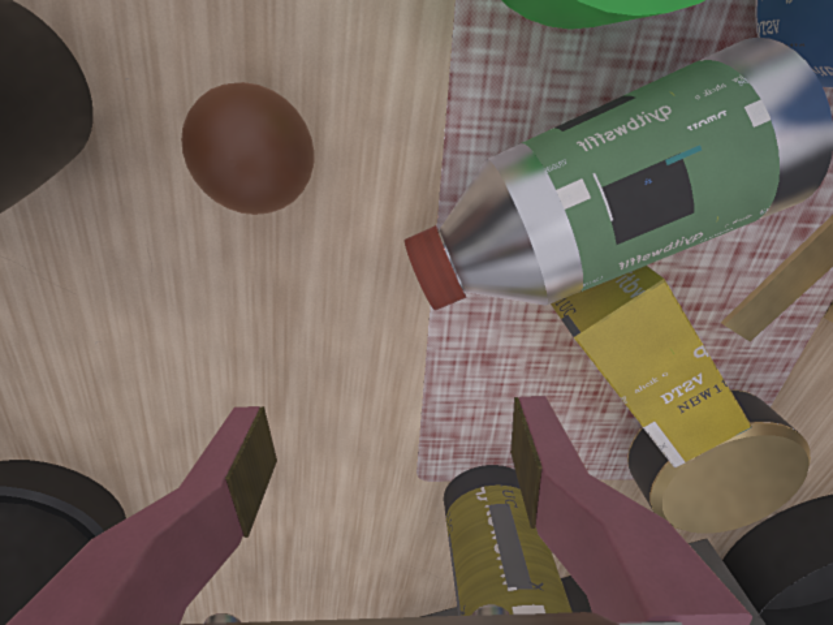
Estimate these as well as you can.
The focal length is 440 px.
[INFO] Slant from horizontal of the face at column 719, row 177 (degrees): 6
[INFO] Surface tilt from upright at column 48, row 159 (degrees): 9
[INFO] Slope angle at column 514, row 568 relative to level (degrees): 90
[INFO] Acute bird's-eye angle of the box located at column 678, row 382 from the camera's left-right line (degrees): 50
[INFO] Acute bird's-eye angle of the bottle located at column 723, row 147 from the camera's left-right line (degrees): 24
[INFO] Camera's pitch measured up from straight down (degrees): 29
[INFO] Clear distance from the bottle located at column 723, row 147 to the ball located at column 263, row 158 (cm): 4.0
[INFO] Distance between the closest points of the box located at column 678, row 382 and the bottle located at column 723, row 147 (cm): 0.7
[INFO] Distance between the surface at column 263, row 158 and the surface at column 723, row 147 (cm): 13.6
